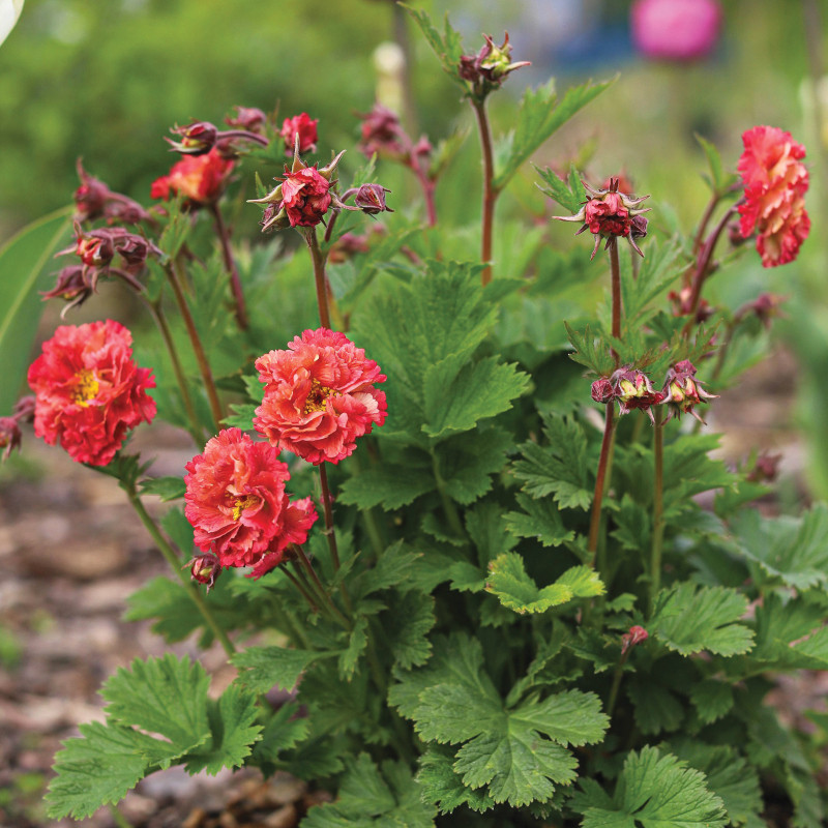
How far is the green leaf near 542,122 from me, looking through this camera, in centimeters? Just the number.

44.6

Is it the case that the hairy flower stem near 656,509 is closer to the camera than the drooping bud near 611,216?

no

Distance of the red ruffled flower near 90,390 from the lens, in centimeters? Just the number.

42.6

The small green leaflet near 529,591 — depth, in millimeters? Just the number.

419

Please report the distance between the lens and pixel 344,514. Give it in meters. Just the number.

0.474

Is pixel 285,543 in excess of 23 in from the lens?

no

